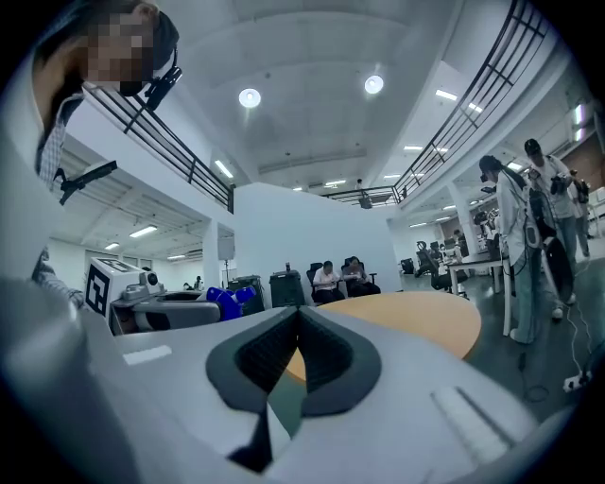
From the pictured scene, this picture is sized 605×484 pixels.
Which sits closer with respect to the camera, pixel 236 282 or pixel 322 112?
pixel 236 282

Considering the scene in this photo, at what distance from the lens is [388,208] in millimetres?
3759

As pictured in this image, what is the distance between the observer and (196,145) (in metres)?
2.130

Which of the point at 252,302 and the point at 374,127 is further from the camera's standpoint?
the point at 374,127

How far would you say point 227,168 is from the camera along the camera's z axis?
147.80 inches

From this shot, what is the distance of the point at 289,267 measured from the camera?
2395mm

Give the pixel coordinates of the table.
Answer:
(416, 317)

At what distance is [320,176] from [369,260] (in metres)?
3.822

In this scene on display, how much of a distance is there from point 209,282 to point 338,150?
482.6 centimetres

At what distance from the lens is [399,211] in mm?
3665

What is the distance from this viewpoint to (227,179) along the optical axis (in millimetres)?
4149

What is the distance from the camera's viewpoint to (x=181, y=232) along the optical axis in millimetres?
2502

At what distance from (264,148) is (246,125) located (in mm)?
903

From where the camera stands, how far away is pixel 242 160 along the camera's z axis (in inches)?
146.81

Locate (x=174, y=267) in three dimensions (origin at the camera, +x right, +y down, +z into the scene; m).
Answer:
(-4.230, 0.908, 3.772)

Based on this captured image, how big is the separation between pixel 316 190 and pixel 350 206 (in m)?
3.086

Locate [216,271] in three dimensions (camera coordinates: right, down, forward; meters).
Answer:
(-1.335, 0.497, 1.995)
